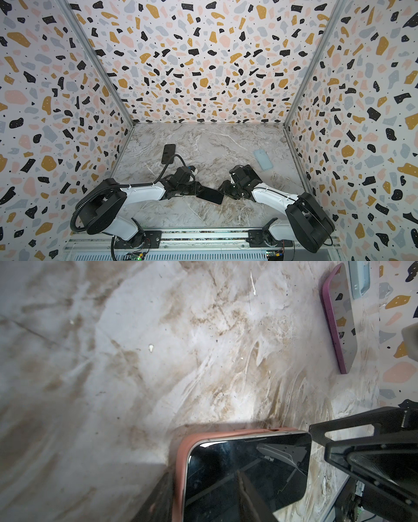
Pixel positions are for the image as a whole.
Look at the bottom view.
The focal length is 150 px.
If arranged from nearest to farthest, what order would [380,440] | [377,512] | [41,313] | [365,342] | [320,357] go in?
[41,313], [380,440], [320,357], [377,512], [365,342]

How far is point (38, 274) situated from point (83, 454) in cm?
7.8

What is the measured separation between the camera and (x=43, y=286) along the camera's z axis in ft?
0.21

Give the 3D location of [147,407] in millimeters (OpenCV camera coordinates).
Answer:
(-36, 5, 89)

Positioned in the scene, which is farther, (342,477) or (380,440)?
(342,477)

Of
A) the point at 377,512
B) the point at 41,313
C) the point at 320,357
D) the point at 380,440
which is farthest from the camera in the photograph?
the point at 377,512

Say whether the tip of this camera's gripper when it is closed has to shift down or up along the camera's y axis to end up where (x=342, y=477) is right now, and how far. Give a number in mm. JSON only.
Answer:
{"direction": "down", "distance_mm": 89}

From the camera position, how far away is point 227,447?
0.10 m

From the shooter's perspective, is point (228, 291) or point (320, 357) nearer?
point (228, 291)

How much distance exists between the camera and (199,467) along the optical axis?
0.311ft

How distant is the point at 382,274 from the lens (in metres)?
0.37

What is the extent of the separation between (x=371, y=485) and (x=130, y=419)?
170mm

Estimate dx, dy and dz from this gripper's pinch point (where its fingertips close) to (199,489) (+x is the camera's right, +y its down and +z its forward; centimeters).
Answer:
(-0.3, 0.5, 0.2)

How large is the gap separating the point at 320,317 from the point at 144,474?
10.57 inches

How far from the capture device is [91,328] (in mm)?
74

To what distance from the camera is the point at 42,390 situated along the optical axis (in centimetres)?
6.6

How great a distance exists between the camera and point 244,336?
0.13 metres

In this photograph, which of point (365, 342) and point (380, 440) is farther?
point (365, 342)

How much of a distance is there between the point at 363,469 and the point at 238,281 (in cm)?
16.5

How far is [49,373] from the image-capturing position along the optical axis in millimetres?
67

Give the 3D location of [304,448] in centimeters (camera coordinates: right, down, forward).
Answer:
(10.2, 4.8, 15.2)

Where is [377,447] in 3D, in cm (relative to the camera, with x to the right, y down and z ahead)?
(12.2, 3.2, 10.4)

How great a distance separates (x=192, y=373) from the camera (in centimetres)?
10.4

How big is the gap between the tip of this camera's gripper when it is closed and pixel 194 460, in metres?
0.02

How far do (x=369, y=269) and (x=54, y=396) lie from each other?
48.7cm

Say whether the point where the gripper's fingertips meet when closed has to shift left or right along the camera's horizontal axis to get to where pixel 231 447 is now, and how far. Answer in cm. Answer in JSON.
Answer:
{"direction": "right", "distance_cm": 1.9}

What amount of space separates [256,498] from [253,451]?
4.9 cm
